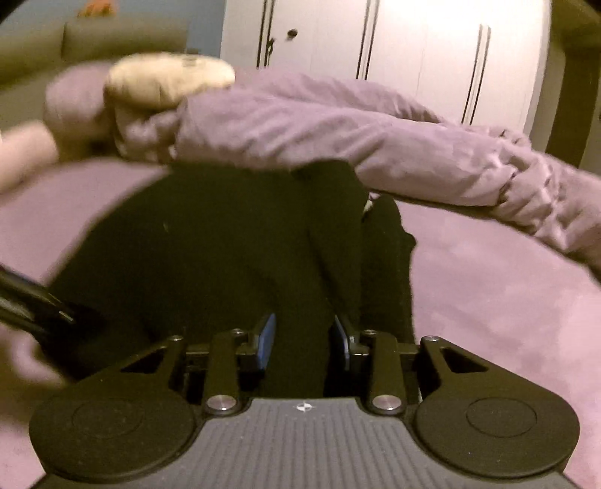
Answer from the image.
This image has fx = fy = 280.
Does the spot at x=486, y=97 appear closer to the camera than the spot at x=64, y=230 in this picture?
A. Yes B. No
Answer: B.
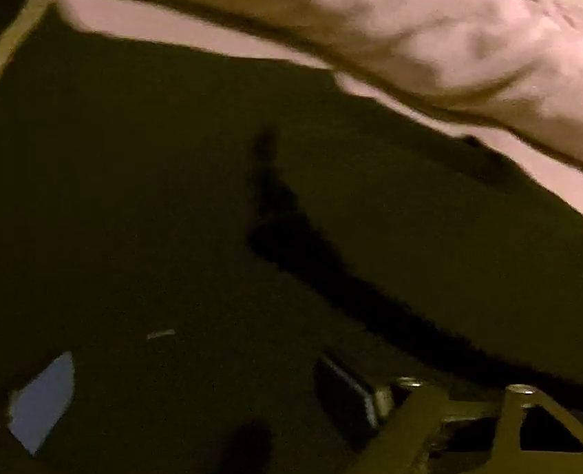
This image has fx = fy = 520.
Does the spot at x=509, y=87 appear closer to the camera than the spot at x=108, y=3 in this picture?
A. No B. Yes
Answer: A.
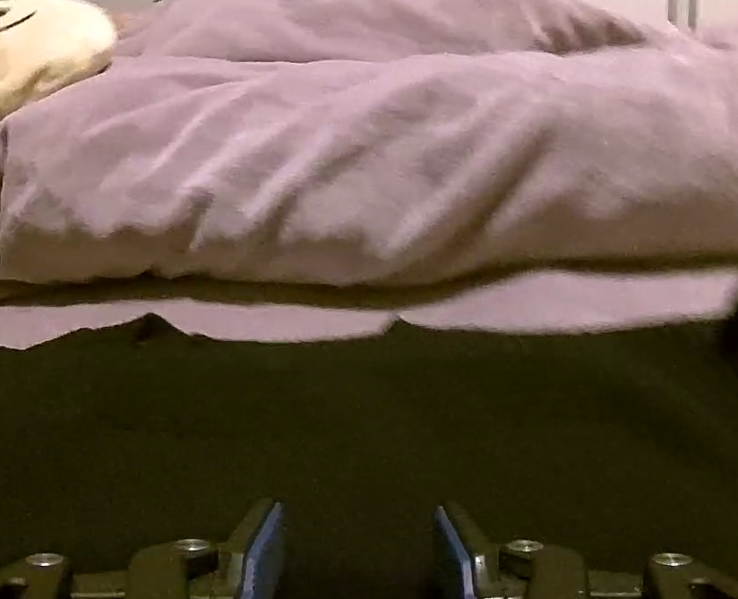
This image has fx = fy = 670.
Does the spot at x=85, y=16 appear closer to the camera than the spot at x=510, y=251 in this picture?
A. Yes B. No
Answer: B.
